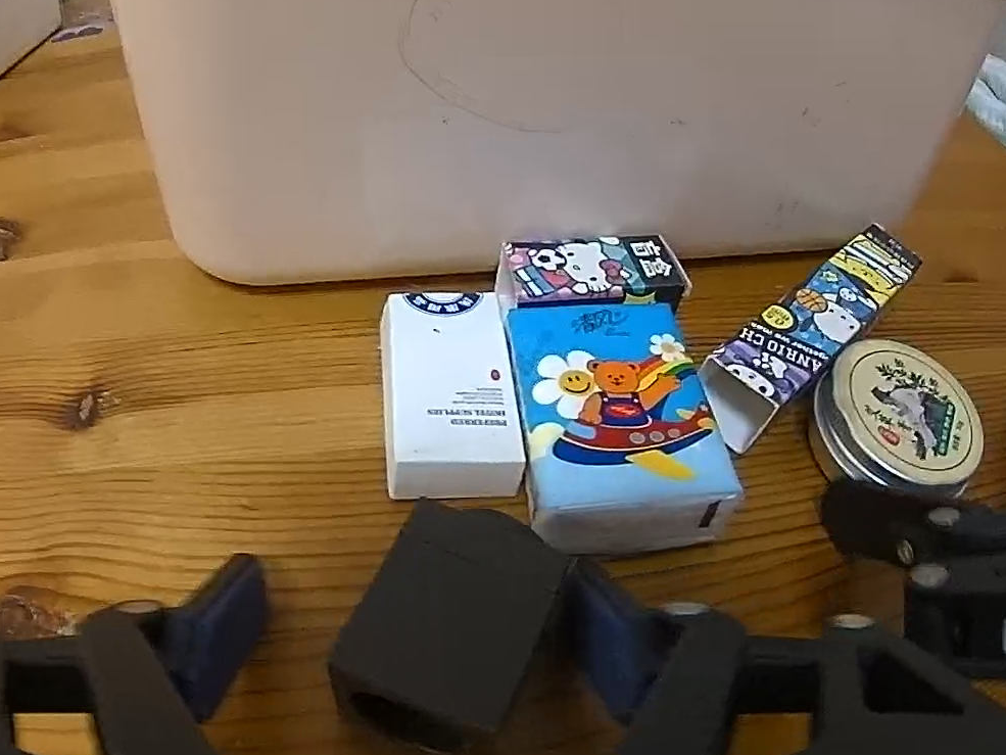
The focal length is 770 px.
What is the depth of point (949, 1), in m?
0.160
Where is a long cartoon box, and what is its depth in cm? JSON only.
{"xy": [811, 336], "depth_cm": 19.2}
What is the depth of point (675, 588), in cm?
16.7
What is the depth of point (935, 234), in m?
0.272
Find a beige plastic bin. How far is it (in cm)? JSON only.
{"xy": [545, 82], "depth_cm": 17.2}
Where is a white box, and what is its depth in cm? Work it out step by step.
Pixel: (449, 394)
Edge pixels: (383, 397), (514, 391)
Apparent size = sqrt((514 - 383)^2 + (397 - 391)^2) = 131 px
Actual size: about 3.2 cm
Depth = focal length * actual size / apparent size = 770 * 3.2 / 131 = 18.8 cm
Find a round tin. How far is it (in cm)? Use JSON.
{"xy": [900, 420], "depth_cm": 17.5}
